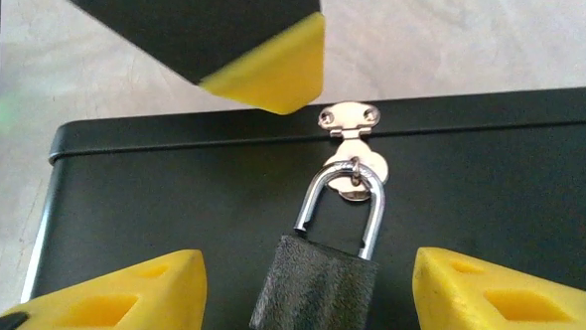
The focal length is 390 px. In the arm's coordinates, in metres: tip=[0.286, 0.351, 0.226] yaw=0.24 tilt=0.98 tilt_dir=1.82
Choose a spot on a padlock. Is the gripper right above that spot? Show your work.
Padlock: pixel (314, 299)
Where the gripper would land: (309, 282)
Gap right in the picture ≈ 0.002 m
Gap up in the picture ≈ -0.005 m
Picture right, in the arm's axes = (cos(yaw), sin(yaw)) = (cos(0.24), sin(0.24)) = (0.971, 0.238)
Picture up, in the arm's axes = (-sin(yaw), cos(yaw)) = (-0.238, 0.971)
Move = gap right · picture right + gap up · picture up = 0.002 · (0.971, 0.238) + (-0.005) · (-0.238, 0.971) = (0.003, -0.004) m
New position = tip + move = (0.286, 0.351) + (0.003, -0.004) = (0.289, 0.347) m
Distance to move = √(0.003² + (-0.004)²) = 0.005 m
Lined up (within 0.02 m)? 0.005 < 0.02, so yes
